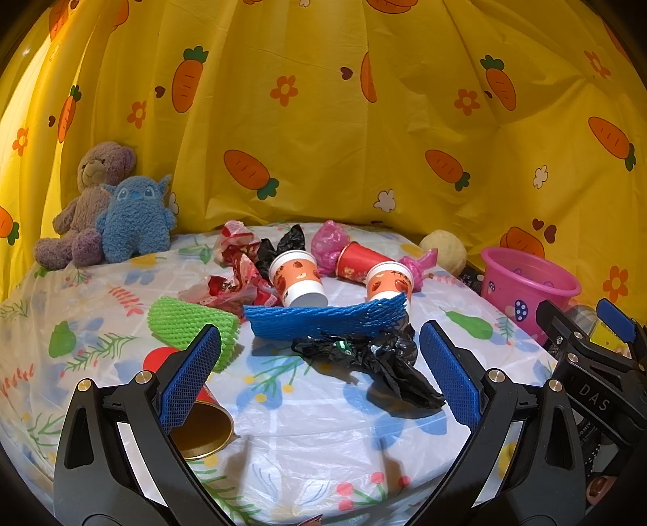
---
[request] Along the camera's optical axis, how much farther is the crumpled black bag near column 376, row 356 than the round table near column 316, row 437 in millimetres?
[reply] ~52 millimeters
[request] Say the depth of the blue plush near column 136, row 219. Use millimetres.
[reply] ~408 millimeters
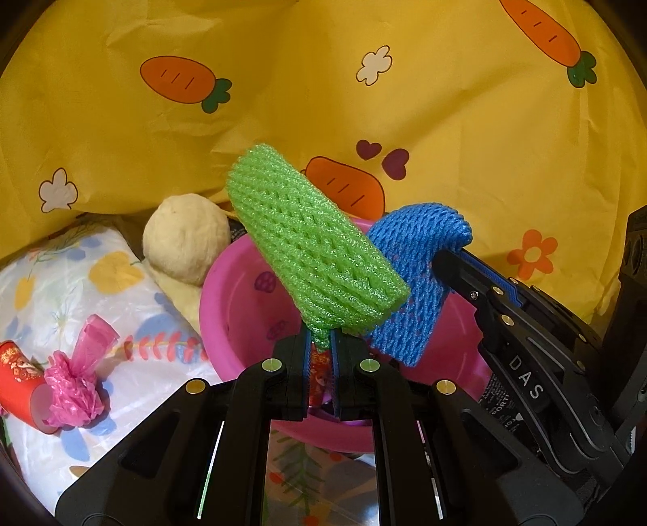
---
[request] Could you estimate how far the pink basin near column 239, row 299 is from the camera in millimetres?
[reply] ~211 millimeters
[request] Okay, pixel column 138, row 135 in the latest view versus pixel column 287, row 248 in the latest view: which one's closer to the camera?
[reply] Pixel column 287, row 248 in the latest view
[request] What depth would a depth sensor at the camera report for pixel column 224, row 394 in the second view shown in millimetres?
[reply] ~68 millimeters
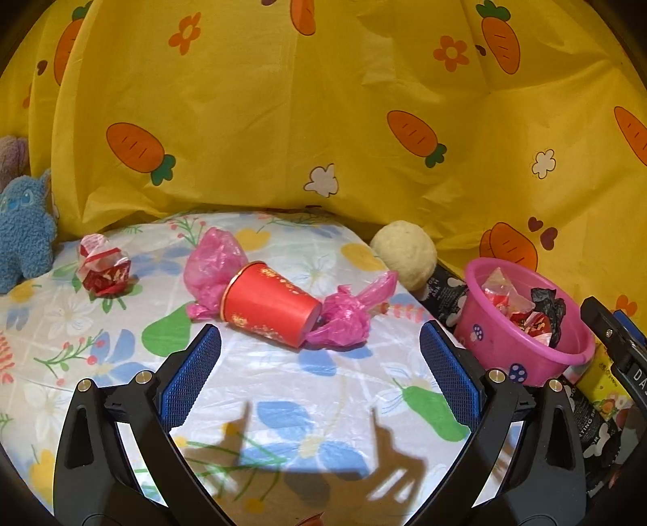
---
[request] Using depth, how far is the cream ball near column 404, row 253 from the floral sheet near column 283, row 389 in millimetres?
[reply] ~323 millimeters
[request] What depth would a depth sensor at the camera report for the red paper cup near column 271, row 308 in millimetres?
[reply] ~220 millimeters
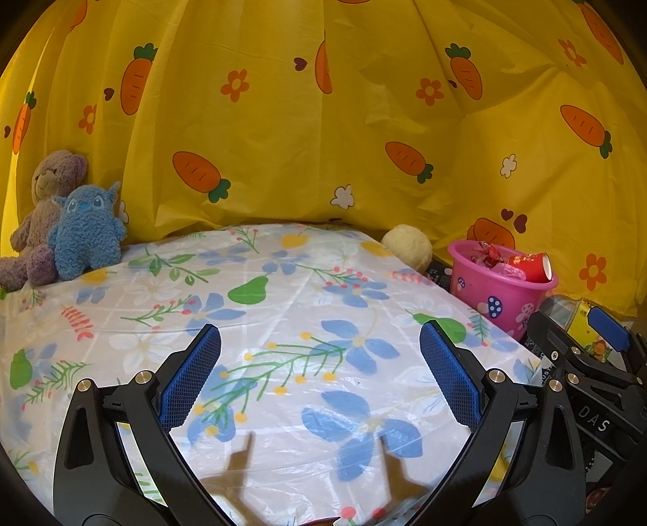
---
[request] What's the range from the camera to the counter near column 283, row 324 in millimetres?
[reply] ~301 millimeters
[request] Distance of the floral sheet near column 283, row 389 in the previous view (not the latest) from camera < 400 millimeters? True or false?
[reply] True
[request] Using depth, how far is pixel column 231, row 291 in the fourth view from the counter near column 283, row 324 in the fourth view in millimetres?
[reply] ~115 millimeters
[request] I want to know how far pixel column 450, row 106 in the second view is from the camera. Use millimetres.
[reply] ~244 millimeters
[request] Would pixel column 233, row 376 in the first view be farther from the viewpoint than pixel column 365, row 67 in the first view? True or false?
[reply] False
